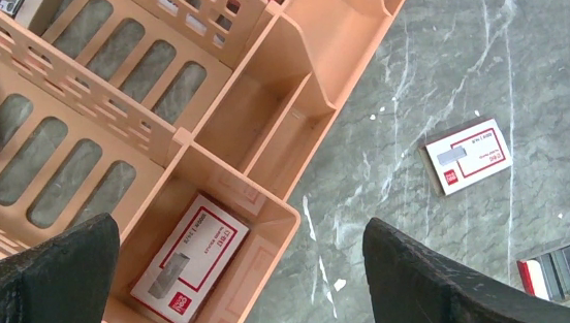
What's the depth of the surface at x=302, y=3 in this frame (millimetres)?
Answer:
Approximately 298 millimetres.
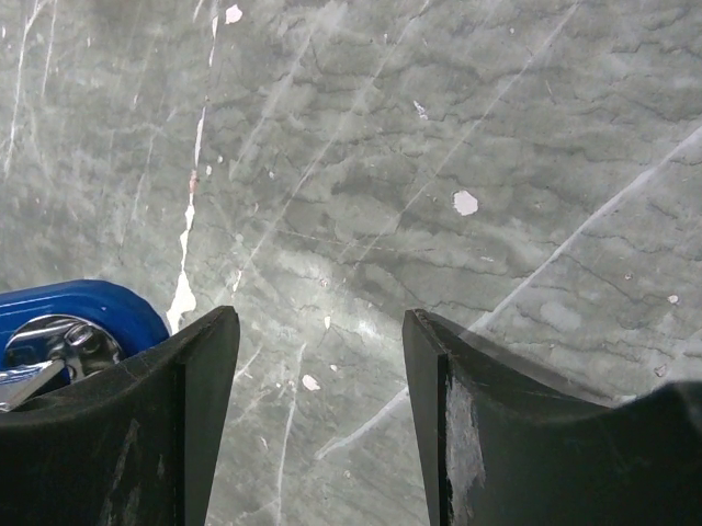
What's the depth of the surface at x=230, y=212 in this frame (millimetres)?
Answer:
Approximately 194 millimetres.
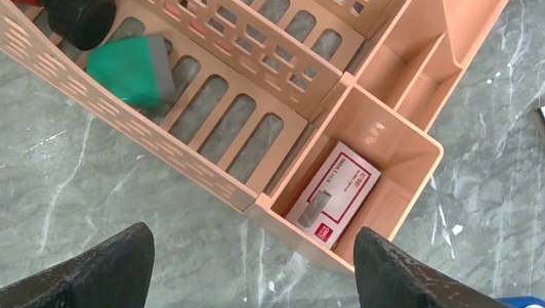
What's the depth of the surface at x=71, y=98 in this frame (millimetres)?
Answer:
Approximately 302 millimetres.
